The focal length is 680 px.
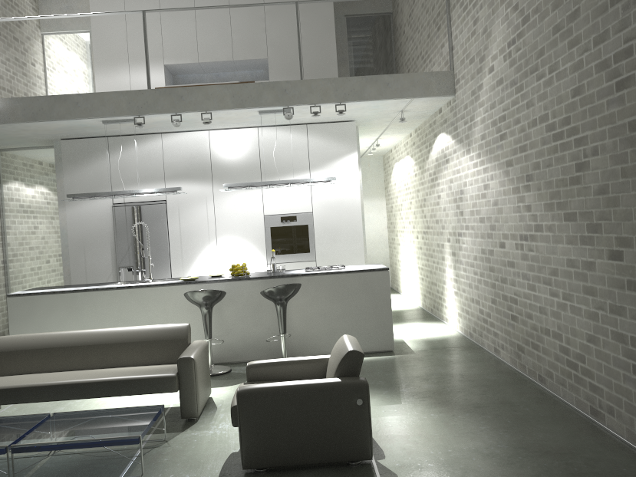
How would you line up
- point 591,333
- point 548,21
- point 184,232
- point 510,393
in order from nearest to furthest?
1. point 591,333
2. point 548,21
3. point 510,393
4. point 184,232

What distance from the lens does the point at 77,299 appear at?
25.6ft

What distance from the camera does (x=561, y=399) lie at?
541 centimetres

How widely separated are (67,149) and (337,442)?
7001 mm

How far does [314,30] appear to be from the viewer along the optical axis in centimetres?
1183

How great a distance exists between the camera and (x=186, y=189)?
9708mm

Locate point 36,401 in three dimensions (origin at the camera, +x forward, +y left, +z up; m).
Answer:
(5.43, 2.25, -1.30)

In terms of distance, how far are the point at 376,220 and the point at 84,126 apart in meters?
8.11

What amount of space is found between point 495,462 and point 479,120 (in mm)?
4139

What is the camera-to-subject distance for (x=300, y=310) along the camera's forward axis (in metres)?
7.88

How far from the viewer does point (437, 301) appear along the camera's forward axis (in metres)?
10.3

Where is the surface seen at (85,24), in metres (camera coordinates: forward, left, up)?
(12.51, 4.28, 3.95)

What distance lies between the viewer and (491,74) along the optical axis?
6.76 m

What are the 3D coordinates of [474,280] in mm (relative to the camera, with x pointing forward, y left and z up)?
(7988, -1837, -491)

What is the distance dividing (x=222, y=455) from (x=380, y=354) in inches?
135

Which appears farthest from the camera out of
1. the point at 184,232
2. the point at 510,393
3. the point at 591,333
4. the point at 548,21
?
the point at 184,232

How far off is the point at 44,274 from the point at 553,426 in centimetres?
804

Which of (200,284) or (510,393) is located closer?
(510,393)

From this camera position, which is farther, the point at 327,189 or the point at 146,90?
the point at 327,189

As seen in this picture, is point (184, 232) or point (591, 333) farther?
point (184, 232)

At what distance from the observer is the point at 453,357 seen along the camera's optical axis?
7.35 m

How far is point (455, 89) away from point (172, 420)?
5.14 meters

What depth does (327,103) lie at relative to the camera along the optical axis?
828 cm
